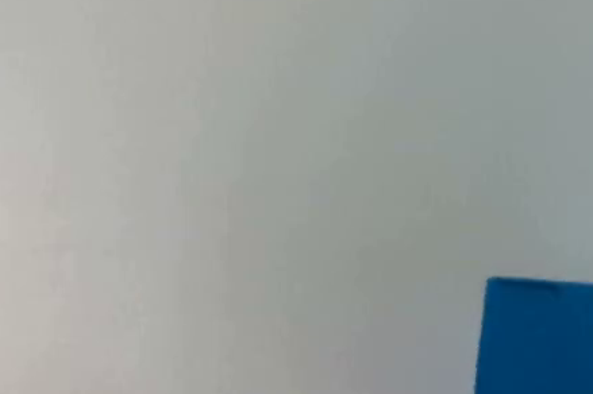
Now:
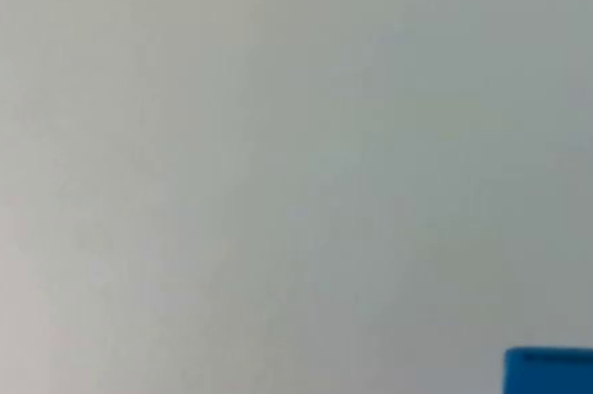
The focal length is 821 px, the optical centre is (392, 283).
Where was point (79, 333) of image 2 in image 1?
[190, 266]
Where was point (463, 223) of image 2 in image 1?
[468, 197]
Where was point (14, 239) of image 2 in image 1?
[140, 196]
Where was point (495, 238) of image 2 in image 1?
[490, 208]
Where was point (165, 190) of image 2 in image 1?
[252, 165]
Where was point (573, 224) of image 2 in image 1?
[545, 200]
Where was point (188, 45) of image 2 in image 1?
[269, 55]
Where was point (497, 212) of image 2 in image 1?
[492, 190]
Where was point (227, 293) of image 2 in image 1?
[297, 241]
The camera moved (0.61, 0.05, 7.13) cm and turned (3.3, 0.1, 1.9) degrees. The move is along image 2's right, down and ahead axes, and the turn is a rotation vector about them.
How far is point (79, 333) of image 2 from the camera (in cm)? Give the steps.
Match in image 1: (190, 266)
Lens distortion: small
Without the rotation = (190, 266) rotated by (-3.3, -0.1, -1.9) degrees = (189, 320)
Parallax in x = 189 − 79 = 110 px
Pixels from centre = 189 − 392 = -203 px
Depth = (focal length × move right − pixels from centre × move ahead) / parallax = (821 × 0.61 − (-203) × 7.13) / 110 = (500.81 − (-1447.39)) / 110 = 1948.2 / 110 = 17.7 cm
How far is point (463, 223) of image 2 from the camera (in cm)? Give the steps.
Match in image 1: (468, 197)
Lens distortion: small
Without the rotation = (468, 197) rotated by (-3.3, -0.1, -1.9) degrees = (464, 242)
Parallax in y = 242 − 223 = 19 px
Pixels from centre = 242 − 283 = -41 px
Depth = (focal length × move down − pixels from centre × move ahead) / parallax = (821 × 0.05 − (-41) × 7.13) / 19 = (41.05 − (-292.33)) / 19 = 333.38 / 19 = 17.5 cm
